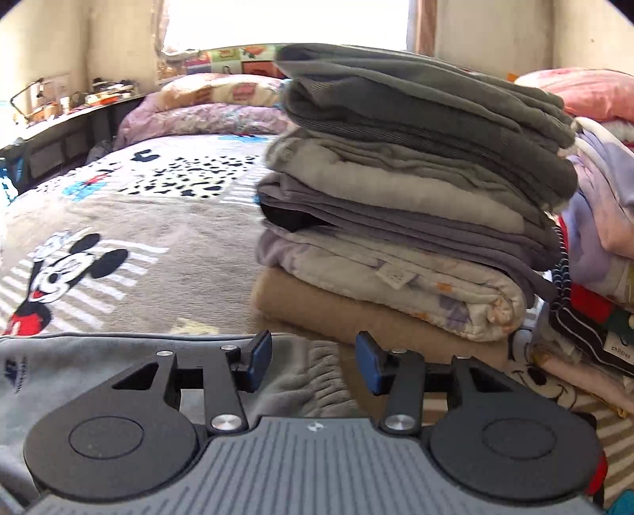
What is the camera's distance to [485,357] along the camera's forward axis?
217 millimetres

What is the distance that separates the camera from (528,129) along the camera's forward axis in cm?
16.1

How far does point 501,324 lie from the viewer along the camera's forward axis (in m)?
0.20

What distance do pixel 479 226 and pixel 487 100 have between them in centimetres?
9.6

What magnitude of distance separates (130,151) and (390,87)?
39.08 inches

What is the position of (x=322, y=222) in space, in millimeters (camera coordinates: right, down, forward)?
(8, -38, 243)

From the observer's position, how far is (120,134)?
3.598 feet

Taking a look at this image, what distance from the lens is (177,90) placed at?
1029mm

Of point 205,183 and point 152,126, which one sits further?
point 152,126

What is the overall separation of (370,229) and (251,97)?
105.2cm

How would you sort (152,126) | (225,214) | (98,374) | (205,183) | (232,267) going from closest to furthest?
(98,374) < (232,267) < (225,214) < (205,183) < (152,126)

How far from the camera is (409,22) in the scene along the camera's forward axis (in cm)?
108.6

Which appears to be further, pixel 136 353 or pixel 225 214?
pixel 225 214

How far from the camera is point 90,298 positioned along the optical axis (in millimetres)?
264

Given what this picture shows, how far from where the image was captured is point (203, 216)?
16.94 inches

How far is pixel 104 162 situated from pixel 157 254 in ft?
2.38

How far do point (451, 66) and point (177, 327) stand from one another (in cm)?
31.8

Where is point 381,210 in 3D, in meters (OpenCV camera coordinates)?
(0.050, -0.042, 0.212)

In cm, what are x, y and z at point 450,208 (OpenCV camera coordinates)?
(9.9, -4.3, 19.5)

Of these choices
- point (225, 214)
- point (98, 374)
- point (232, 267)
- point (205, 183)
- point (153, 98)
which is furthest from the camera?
point (153, 98)

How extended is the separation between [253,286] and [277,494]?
272 millimetres

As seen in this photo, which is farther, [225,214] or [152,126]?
[152,126]

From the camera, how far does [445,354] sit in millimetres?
227
